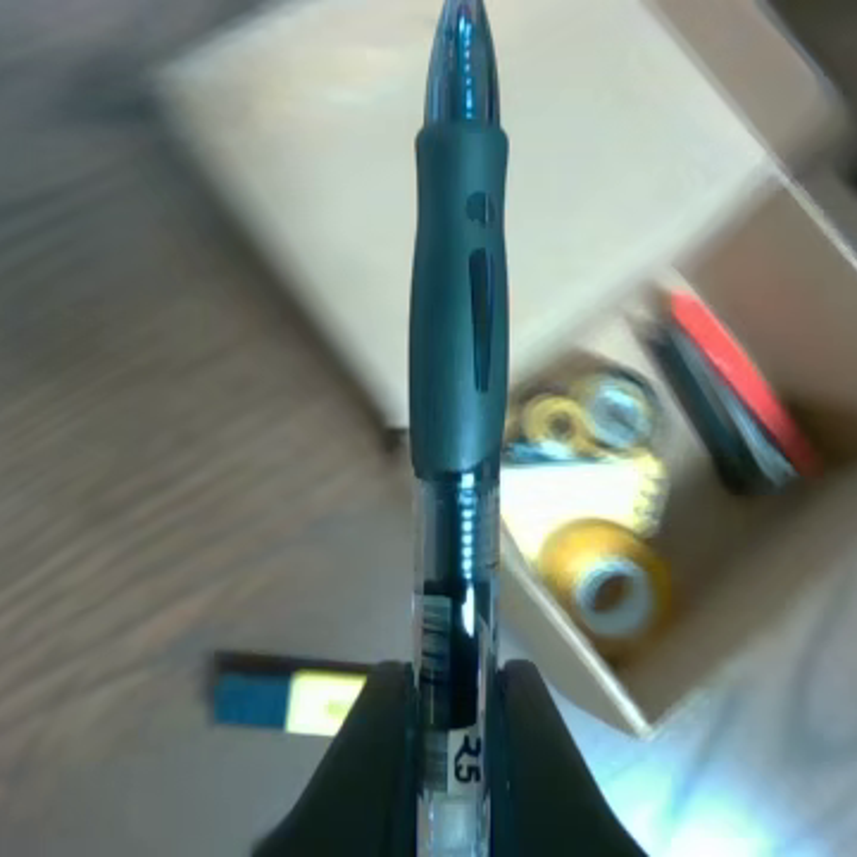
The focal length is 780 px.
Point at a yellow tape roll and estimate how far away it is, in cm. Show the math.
Position in the image: (603, 570)
Edges: (570, 527), (652, 632)
Span in the image = sqrt((652 - 570)**2 + (632 - 527)**2) = 133 px
True span ~ 6.0 cm
Depth = focal length * true span / span in the image = 780 * 6.0 / 133 = 35.2 cm
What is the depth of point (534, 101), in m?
0.31
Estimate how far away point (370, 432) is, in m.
0.38
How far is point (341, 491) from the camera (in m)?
0.37
